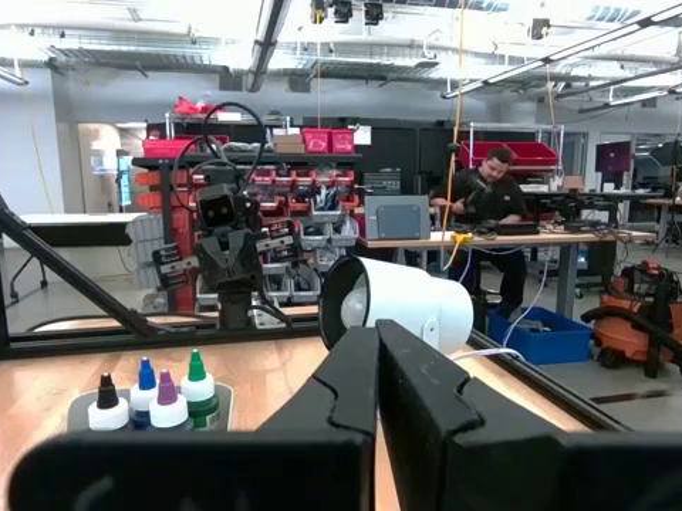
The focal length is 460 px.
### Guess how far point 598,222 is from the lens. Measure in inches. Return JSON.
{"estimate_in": 137.0}

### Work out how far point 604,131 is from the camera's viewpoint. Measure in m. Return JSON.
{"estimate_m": 5.510}

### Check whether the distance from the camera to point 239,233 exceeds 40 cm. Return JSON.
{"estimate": true}

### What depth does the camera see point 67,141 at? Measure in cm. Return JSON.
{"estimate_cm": 471.6}

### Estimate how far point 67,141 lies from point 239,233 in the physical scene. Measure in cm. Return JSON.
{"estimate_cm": 508.9}

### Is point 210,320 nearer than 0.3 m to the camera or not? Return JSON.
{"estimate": false}

